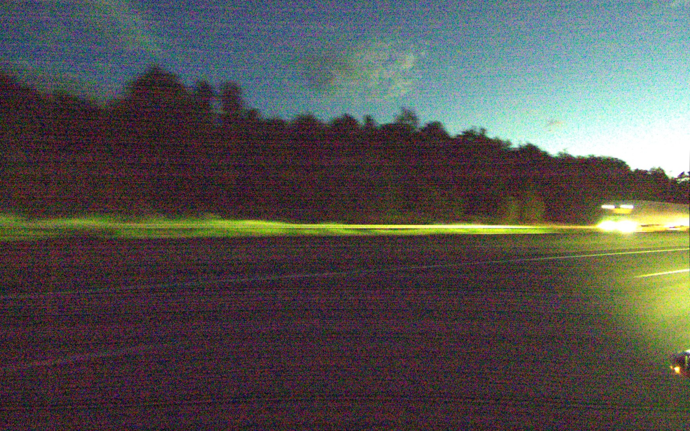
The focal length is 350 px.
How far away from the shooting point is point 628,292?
24.1 ft

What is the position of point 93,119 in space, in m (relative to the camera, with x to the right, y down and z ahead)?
(-30.04, -11.22, 41.87)

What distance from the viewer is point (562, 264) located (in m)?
11.7

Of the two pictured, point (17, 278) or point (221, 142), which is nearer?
point (17, 278)

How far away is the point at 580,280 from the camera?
8689 mm

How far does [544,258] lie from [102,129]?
4565cm

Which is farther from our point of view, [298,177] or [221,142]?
[298,177]

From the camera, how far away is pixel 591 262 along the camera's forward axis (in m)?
12.3

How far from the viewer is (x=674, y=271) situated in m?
10.4

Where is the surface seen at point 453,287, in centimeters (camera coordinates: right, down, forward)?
(226, 142, 758)

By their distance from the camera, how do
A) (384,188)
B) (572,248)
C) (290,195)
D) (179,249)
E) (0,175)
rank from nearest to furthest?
(179,249) < (572,248) < (0,175) < (384,188) < (290,195)

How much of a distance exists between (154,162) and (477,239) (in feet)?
124

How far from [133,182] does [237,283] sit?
37607 millimetres

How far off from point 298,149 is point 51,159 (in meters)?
30.0

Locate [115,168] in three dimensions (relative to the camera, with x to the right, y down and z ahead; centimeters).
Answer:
(-2443, -504, 3723)

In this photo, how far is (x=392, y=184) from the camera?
37.3 m

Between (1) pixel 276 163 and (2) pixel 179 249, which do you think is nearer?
(2) pixel 179 249

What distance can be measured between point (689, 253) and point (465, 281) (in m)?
15.2

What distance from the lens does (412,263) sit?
11121 mm

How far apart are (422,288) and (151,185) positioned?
132ft

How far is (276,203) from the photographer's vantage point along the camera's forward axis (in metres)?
45.7

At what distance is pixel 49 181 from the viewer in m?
34.7

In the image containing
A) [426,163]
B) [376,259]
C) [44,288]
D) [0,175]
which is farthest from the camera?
[426,163]
